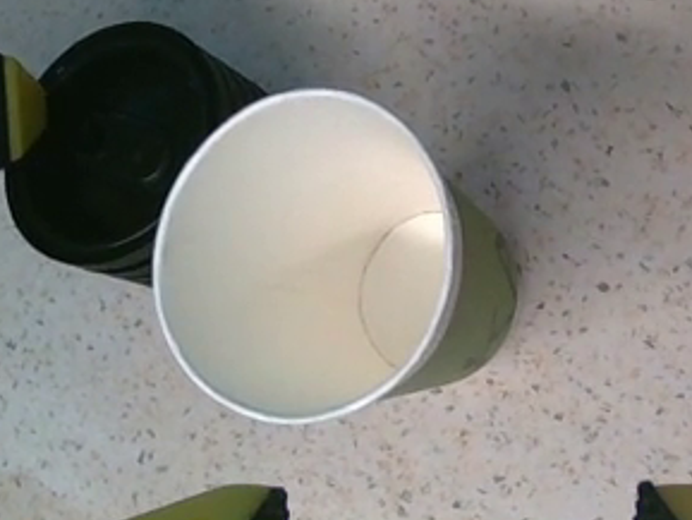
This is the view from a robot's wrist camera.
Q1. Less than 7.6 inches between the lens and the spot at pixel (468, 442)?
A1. No

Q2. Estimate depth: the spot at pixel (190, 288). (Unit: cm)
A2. Looks like 27.2 centimeters.

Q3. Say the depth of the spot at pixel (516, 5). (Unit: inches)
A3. Approximately 13.6 inches.

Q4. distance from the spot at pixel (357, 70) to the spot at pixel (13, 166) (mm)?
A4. Somewhere around 133 millimeters.

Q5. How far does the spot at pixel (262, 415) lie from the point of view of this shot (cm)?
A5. Close to 24.3 centimeters.

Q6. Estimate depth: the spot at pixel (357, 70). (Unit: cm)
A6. The spot at pixel (357, 70) sits about 37.3 centimeters away.

